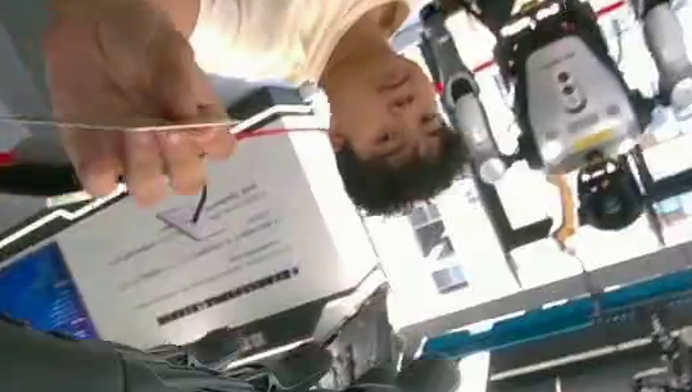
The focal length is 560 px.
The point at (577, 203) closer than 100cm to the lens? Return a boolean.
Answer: false
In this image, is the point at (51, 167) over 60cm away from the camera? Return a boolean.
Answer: true
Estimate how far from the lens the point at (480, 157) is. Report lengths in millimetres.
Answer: around 1862mm
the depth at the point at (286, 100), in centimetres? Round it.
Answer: around 509cm
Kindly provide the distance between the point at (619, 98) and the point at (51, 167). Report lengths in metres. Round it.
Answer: around 1.54m
